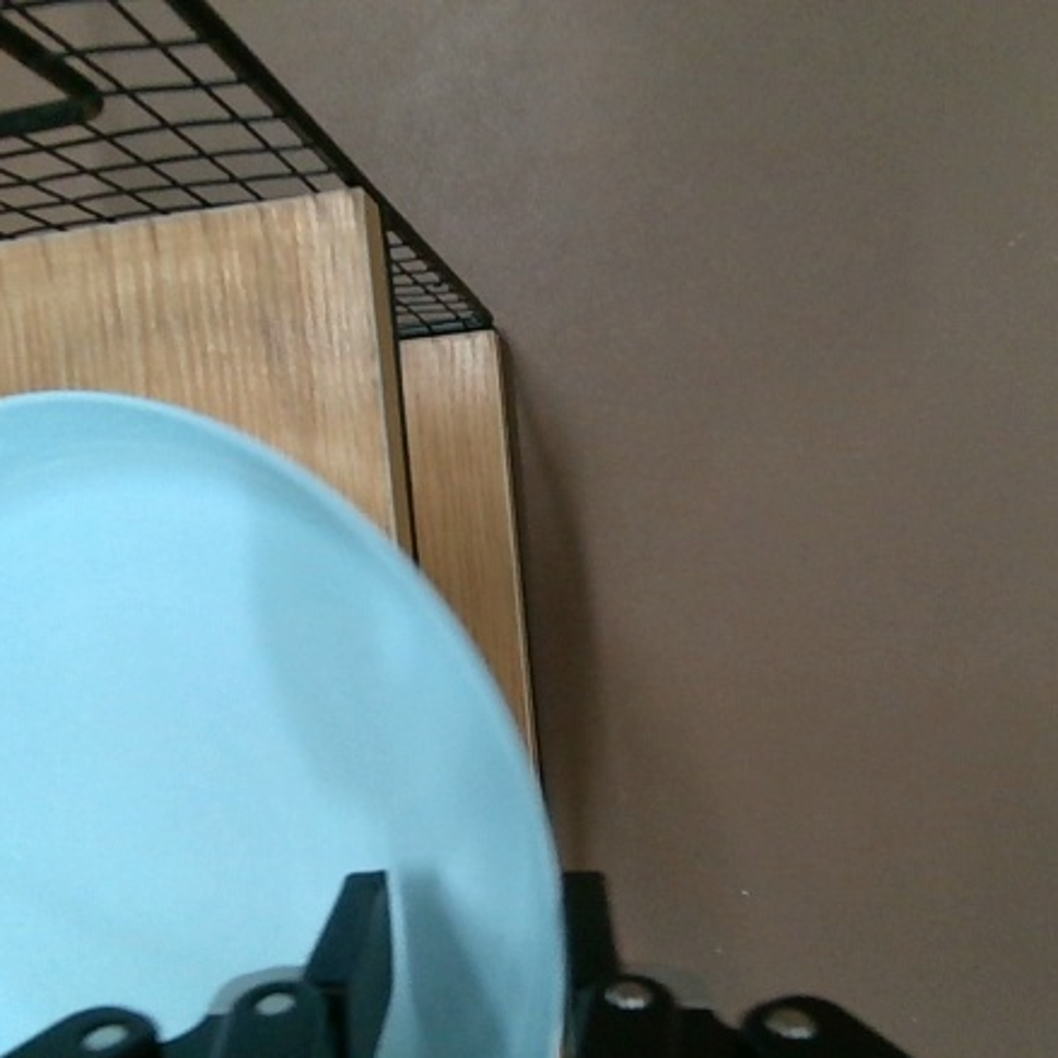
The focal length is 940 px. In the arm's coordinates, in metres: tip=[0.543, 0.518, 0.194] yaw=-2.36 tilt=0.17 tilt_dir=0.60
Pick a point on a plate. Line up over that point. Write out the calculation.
Plate: pixel (119, 748)
Spot straight below the gripper: (472, 921)
Error right in the picture ≈ -0.074 m
Error up in the picture ≈ 0.025 m
Picture right, in the arm's axes = (cos(yaw), sin(yaw)) = (cos(-2.36), sin(-2.36)) = (-0.710, -0.704)
Picture up, in the arm's axes = (-sin(yaw), cos(yaw)) = (0.704, -0.710)
Move = error right × picture right + error up × picture up = -0.074 × (-0.710, -0.704) + 0.025 × (0.704, -0.710) = (0.070, 0.034) m
New position = tip + move = (0.543, 0.518) + (0.070, 0.034) = (0.613, 0.552) m
Distance to move = √(0.070² + 0.034²) = 0.078 m
Lined up to begin with (within 0.02 m)? 0.078 ≥ 0.02, so no
